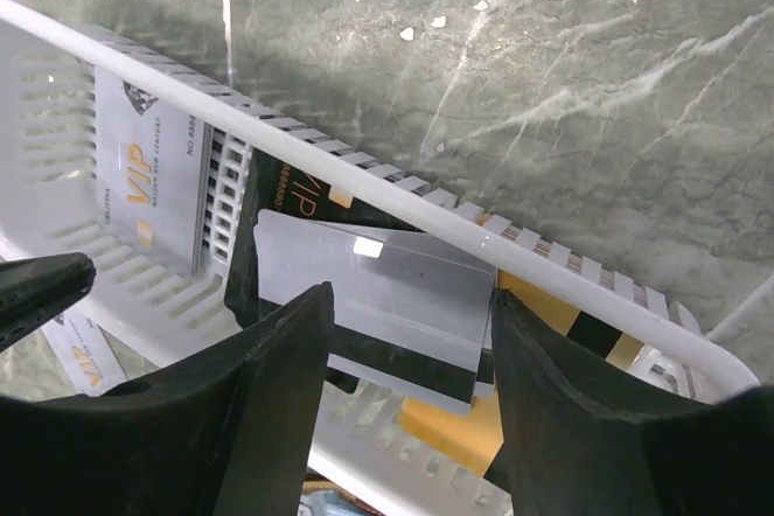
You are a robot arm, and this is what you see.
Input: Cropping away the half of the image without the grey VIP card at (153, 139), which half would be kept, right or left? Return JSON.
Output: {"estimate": "left"}
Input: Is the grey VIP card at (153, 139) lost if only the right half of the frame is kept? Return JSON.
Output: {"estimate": "yes"}
